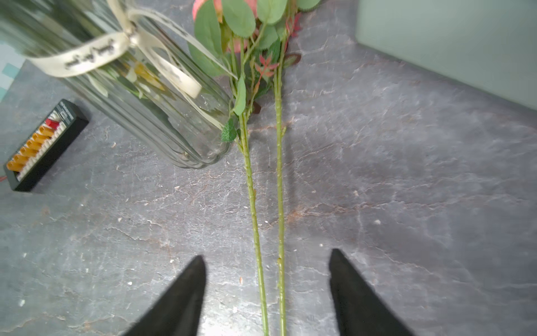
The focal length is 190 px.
<question>What's the left-right, up-down, front-back correction to get the jaws on the long green stem at (241, 118)?</question>
<answer>Left 3 cm / up 4 cm / forward 14 cm</answer>
<question>What's the left-right, up-down, front-back correction to get the jaws on the ribbon?</question>
<answer>Left 10 cm / up 9 cm / forward 6 cm</answer>
<question>What's the left-right, up-down, front-back correction to get the jaws on the vase?</question>
<answer>Left 8 cm / up 4 cm / forward 11 cm</answer>
